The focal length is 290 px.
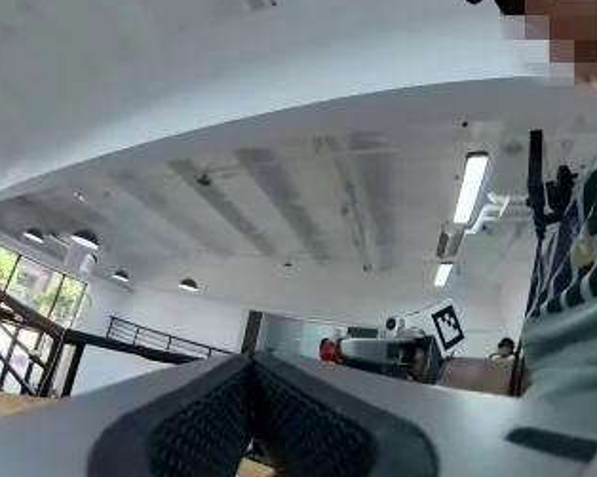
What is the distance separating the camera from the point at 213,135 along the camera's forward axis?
137.6cm

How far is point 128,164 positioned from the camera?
1.719 metres

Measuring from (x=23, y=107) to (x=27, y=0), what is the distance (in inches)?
88.35

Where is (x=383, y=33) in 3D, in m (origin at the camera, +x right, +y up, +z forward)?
(0.456, 0.990, 1.212)

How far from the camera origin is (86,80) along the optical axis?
8.675ft

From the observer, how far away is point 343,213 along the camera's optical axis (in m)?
4.439

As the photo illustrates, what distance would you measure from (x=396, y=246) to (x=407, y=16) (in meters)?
4.597

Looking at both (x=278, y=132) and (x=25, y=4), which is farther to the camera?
(x=25, y=4)

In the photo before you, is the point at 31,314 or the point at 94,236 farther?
the point at 94,236

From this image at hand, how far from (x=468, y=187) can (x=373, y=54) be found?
6.319 ft

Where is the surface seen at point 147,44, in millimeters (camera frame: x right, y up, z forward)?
(-1467, 1966, 2231)

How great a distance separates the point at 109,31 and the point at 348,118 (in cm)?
277.4

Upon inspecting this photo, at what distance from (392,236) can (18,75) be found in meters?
6.571

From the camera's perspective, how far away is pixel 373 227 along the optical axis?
4862 mm

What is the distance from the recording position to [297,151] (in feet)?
11.689

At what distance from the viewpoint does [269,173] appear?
418.5 centimetres

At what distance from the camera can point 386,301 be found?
633.4cm

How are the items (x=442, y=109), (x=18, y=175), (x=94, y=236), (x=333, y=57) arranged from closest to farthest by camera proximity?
(x=442, y=109) < (x=333, y=57) < (x=18, y=175) < (x=94, y=236)

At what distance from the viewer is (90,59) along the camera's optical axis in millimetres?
2361

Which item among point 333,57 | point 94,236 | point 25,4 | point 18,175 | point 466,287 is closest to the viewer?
point 333,57

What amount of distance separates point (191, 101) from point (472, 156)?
2.230 m

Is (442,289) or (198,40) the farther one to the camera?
(442,289)

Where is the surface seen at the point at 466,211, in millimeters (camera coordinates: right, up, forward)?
(1804, 252, 2943)
